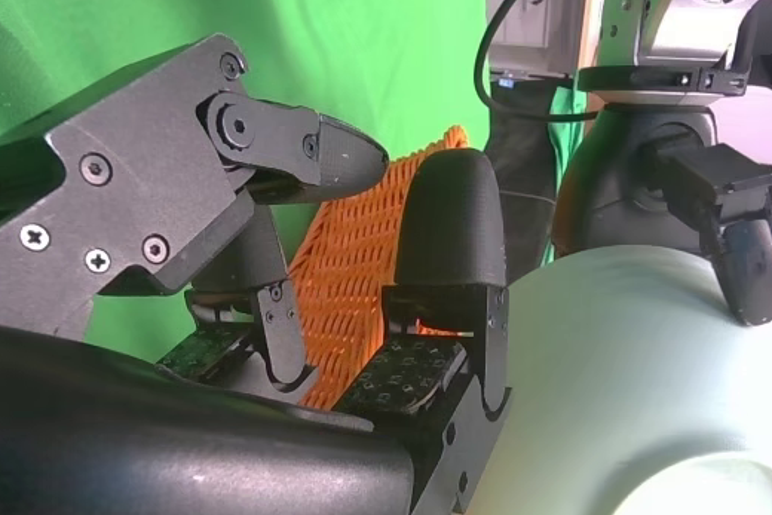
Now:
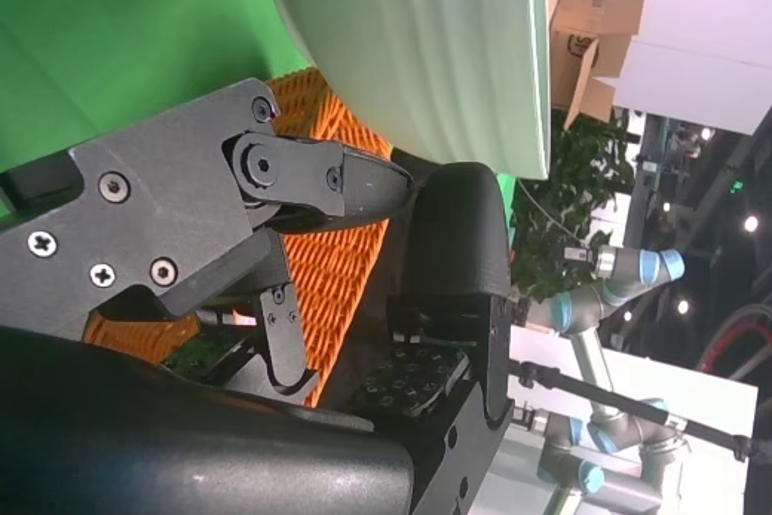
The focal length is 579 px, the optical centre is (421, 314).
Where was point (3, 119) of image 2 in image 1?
hidden
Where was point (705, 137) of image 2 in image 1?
hidden
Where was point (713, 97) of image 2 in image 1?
[760, 134]
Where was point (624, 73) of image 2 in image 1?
hidden
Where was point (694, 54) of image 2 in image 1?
hidden
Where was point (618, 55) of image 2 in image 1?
hidden
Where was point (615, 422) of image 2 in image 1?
hidden
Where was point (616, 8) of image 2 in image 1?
hidden
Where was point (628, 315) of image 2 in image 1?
hidden
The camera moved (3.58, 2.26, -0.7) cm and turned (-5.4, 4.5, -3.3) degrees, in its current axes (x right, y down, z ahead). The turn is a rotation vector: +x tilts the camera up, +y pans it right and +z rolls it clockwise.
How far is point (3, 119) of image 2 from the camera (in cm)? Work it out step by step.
Same point in image 1: hidden, so can't triangulate
Estimated depth ≈ 23.0 cm
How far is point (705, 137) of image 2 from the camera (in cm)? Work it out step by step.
Same point in image 1: hidden, so can't triangulate
Estimated depth ≈ 477.4 cm
